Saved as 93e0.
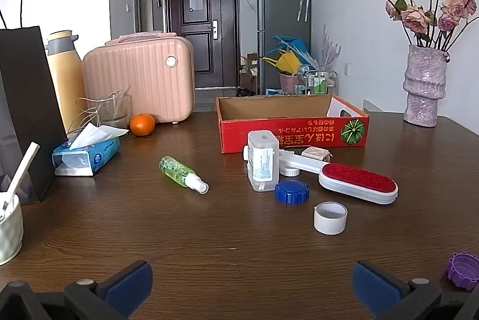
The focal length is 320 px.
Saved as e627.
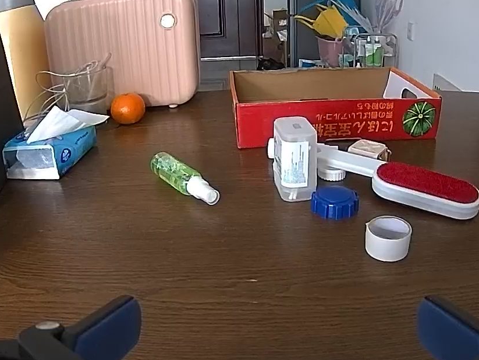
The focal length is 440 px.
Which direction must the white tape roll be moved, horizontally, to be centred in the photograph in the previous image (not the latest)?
left
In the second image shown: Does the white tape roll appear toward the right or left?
right
